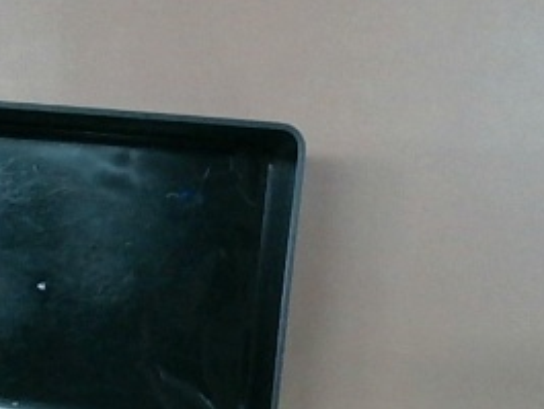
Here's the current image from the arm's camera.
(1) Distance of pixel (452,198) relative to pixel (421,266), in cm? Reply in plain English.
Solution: I get 5.1 cm.
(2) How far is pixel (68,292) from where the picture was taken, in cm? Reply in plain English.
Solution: It's roughly 54.4 cm from the lens.
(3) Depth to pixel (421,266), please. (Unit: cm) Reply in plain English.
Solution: It's about 56.6 cm away.
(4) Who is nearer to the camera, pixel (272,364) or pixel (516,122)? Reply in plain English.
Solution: That's pixel (272,364).
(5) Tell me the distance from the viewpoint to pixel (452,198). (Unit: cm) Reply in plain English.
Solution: Its depth is about 56.7 cm.
